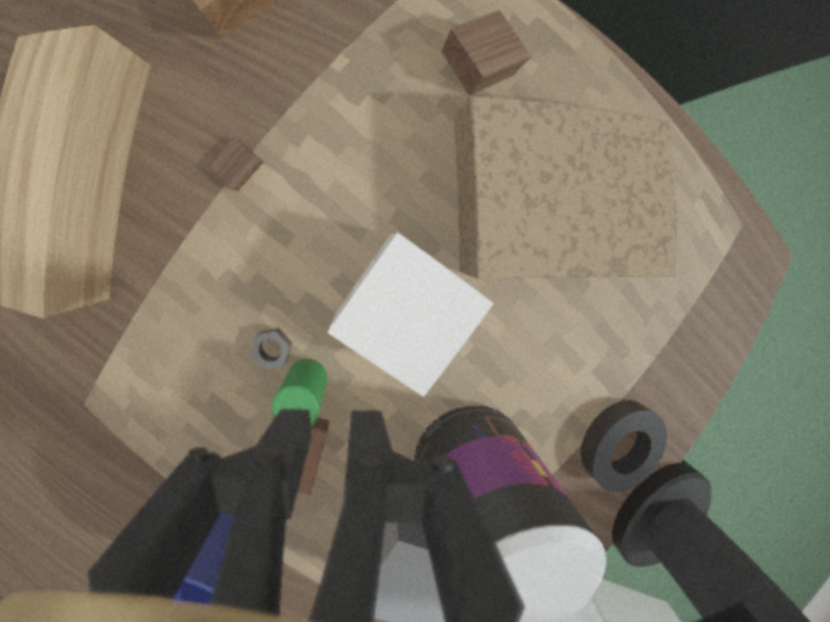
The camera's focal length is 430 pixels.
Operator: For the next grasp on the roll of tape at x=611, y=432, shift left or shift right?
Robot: right
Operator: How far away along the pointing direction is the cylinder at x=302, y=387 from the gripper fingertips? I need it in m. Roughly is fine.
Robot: 0.07 metres
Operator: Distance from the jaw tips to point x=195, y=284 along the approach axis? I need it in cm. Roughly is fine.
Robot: 12 centimetres
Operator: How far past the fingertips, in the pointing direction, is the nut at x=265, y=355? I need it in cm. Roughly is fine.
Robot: 11 centimetres
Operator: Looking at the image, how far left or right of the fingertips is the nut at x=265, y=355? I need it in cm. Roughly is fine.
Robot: left: 5 centimetres
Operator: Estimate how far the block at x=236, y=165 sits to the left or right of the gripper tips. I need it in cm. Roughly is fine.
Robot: left: 6 centimetres
